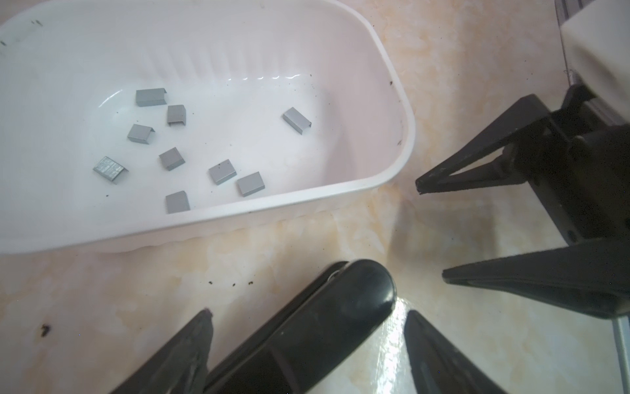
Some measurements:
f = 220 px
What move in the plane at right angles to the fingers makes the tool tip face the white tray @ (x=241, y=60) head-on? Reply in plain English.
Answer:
The alignment correction needed for the white tray in the gripper's frame is 0.059 m left and 0.101 m up.
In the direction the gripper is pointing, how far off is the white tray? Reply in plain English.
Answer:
The approach-axis offset between the TCP and the white tray is 0.183 m.
